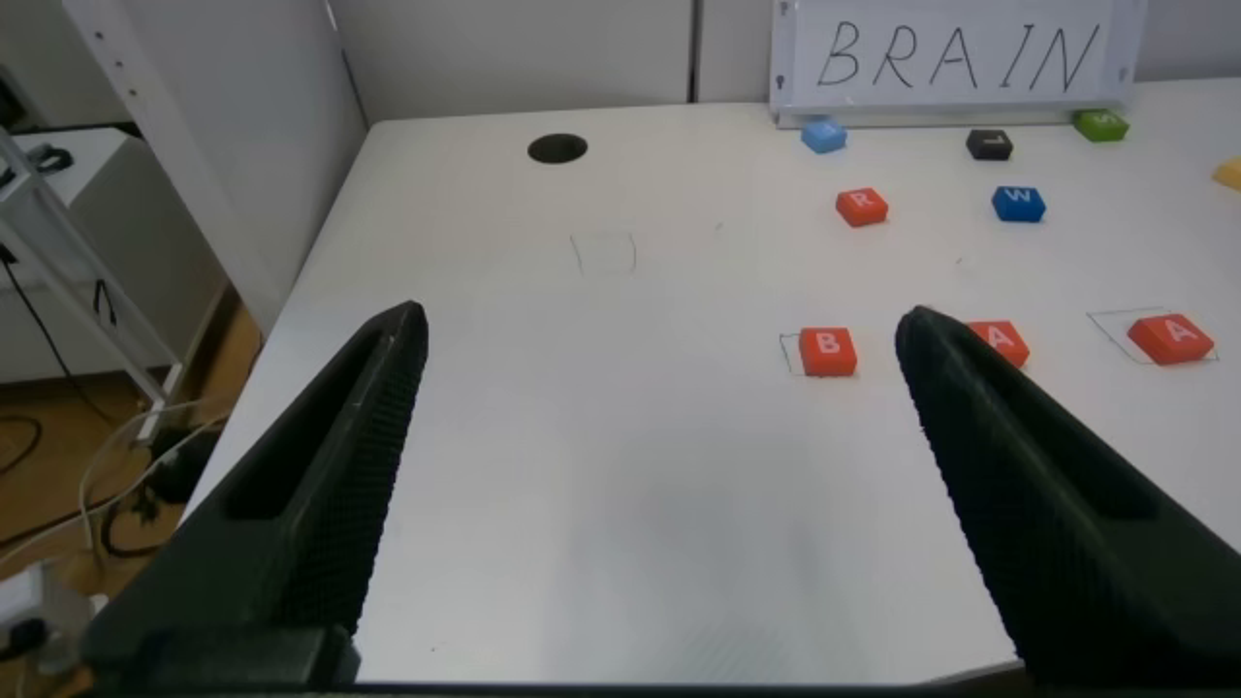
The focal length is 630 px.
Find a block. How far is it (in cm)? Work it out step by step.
Position in the image: (1170, 338)
Edges: (1151, 358), (1190, 320)
Apparent size = sqrt((1190 - 1151)^2 + (358 - 320)^2) = 54 px
Physical size ≈ 3.6 cm
Distance = focal length * physical size / apparent size = 630 * 3.6 / 54 = 42.0 cm
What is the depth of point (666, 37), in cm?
62.3
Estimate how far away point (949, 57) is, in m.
0.602
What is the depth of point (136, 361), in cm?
123.7
